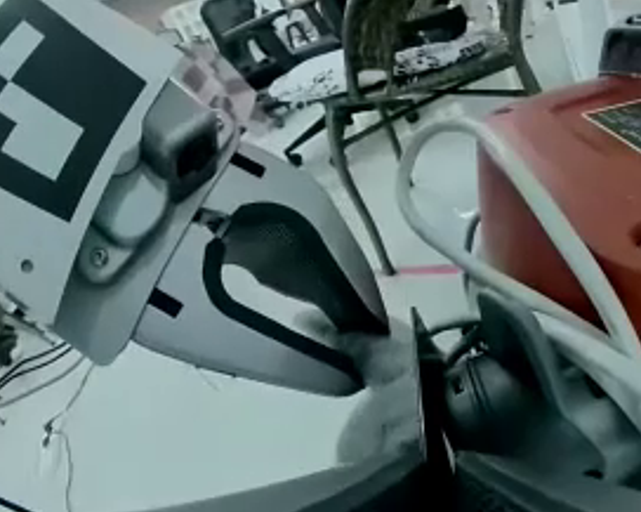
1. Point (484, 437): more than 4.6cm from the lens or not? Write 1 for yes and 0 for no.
1
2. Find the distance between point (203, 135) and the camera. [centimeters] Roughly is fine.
13cm
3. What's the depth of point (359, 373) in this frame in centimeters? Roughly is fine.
16cm
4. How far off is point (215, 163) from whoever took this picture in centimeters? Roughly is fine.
15cm
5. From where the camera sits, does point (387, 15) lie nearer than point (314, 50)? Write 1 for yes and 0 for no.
1
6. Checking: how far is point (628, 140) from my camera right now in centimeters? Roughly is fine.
10cm
